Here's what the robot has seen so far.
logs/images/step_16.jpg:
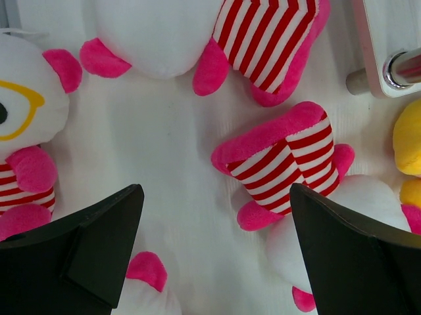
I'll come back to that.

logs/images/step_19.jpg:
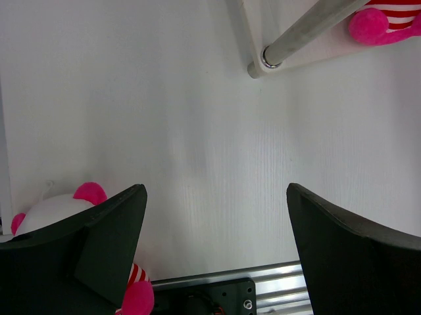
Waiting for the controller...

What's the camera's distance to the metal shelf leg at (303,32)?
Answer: ~23.3 cm
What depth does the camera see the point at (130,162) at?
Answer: ~35.5 cm
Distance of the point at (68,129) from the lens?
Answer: ~33.9 cm
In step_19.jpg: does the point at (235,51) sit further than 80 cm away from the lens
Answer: no
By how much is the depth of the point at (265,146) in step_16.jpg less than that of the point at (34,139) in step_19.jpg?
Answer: 13.4 cm
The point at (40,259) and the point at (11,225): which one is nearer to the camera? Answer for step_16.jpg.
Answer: the point at (40,259)
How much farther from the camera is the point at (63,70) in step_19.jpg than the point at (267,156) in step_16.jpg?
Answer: 13.6 cm
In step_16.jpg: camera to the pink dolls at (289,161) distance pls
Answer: ~19.6 cm
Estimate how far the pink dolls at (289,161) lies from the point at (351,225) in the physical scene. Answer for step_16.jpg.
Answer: ~11.4 cm
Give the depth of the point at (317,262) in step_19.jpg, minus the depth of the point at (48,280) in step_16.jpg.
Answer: 3.5 cm
